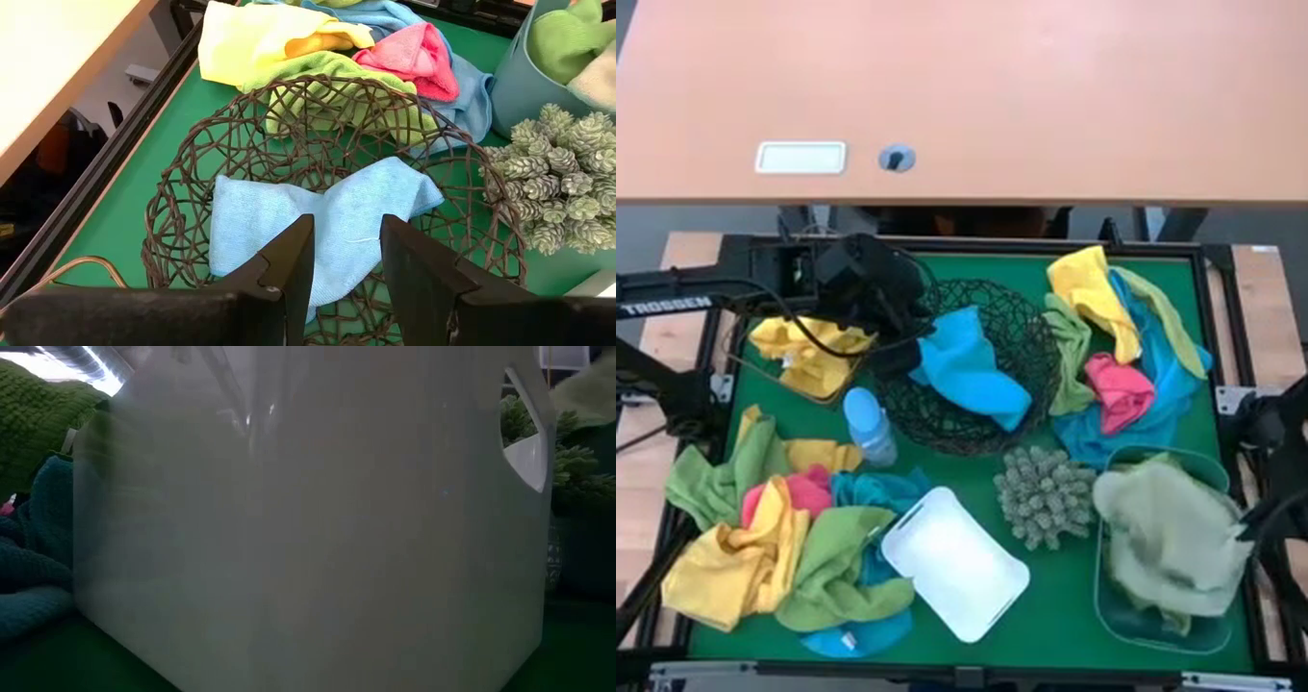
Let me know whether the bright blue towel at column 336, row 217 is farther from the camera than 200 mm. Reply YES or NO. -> YES
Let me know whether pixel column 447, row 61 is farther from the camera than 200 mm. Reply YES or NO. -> YES
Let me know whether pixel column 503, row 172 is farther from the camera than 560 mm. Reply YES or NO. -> NO
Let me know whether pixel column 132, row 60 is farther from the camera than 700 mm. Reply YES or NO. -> YES
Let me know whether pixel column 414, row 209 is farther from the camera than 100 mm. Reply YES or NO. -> YES
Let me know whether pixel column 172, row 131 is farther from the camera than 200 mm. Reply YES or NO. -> YES
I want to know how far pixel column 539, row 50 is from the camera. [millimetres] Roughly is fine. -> 350 mm
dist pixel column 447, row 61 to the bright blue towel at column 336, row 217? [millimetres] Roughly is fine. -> 261 mm
